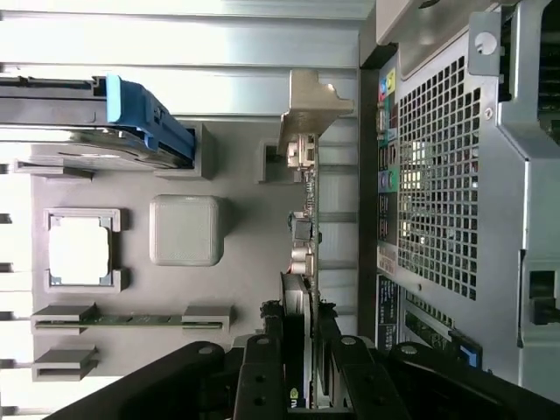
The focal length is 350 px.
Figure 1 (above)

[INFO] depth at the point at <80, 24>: 10.8 in
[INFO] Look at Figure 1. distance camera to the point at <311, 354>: 5.3 in
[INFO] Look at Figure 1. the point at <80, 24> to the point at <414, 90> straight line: 10.4 in
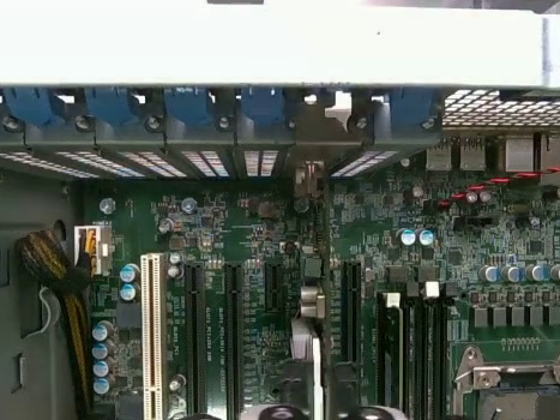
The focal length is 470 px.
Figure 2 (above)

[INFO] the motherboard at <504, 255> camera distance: 10.0 in
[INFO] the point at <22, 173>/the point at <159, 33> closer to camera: The point at <159, 33>
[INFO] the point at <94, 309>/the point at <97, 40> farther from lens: The point at <94, 309>
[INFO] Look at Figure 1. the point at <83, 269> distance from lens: 10.2 in
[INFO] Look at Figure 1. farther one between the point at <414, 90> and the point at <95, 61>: The point at <95, 61>
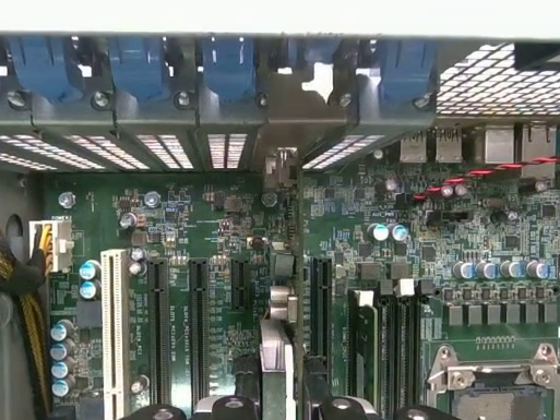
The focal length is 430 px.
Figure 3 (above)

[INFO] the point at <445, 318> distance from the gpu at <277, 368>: 5.0 in
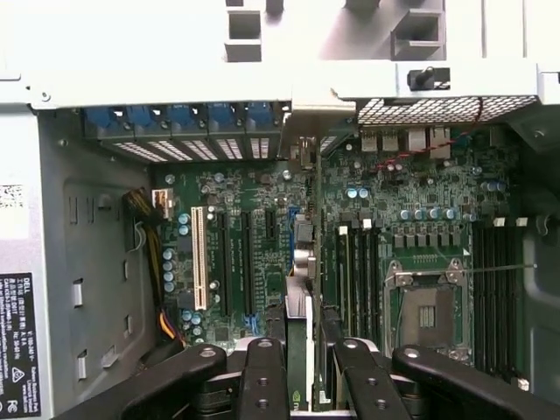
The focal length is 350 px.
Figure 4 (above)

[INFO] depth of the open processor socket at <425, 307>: 12.0 in
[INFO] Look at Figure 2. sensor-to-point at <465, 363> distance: 9.8 in
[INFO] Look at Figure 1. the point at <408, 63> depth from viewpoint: 8.5 in
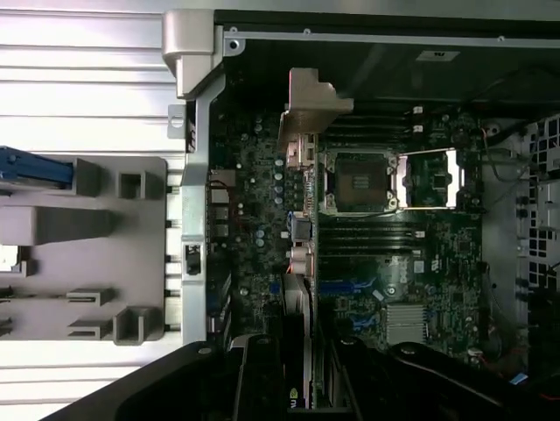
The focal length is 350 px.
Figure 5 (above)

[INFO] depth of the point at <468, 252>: 15.4 in
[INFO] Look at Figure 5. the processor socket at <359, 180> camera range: 15.1 in
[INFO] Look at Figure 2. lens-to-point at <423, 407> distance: 9.7 in
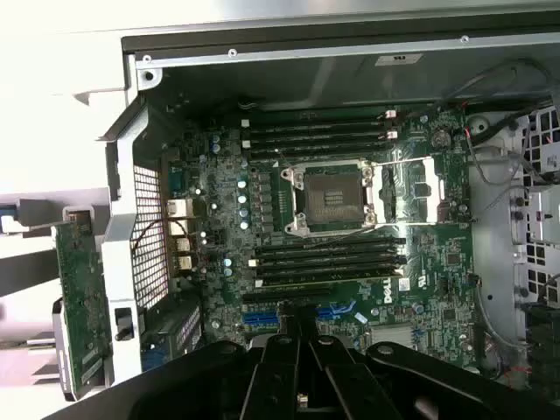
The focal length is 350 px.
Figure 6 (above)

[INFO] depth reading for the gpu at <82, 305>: 12.0 in
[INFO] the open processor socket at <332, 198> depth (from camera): 13.8 in
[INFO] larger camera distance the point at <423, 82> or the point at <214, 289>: The point at <214, 289>
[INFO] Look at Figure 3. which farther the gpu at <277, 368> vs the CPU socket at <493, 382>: The CPU socket
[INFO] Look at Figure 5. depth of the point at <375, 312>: 15.2 in
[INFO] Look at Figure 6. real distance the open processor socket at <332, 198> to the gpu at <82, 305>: 10.0 in
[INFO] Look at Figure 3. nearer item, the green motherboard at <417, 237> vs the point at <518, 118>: The point at <518, 118>
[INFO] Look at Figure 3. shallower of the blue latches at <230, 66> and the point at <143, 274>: The blue latches at <230, 66>
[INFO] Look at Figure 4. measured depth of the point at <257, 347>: 4.2 in
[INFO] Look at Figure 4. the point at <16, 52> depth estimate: 11.9 in
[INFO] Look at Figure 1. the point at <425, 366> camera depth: 3.7 in
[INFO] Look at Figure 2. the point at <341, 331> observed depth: 9.7 in
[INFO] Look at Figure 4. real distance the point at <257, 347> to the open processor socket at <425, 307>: 9.6 in
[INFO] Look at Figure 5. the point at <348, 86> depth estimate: 13.8 in
